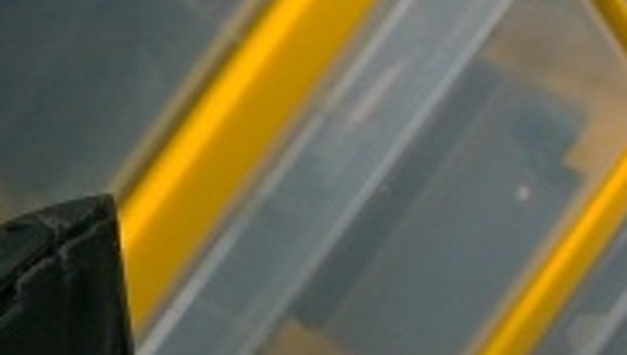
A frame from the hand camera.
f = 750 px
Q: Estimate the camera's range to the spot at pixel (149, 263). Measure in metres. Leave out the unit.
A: 0.122
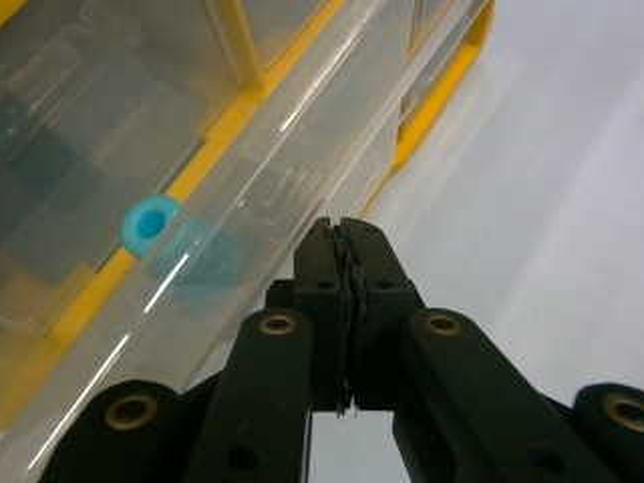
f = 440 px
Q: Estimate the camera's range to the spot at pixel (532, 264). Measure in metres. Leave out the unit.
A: 0.349
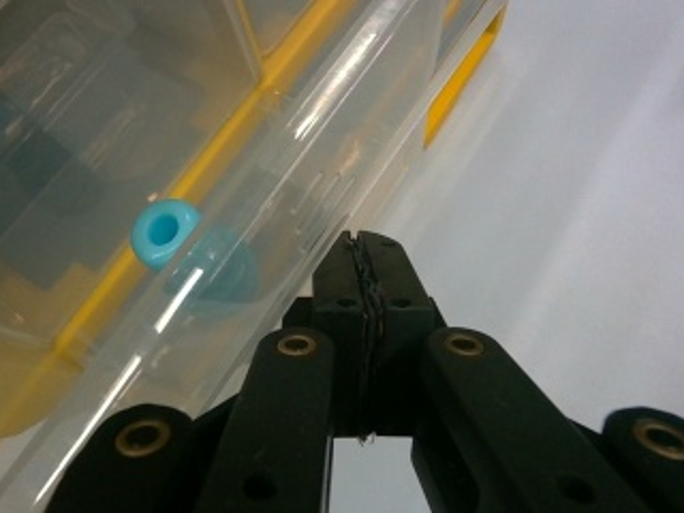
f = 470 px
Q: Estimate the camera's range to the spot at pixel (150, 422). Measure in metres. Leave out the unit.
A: 0.060
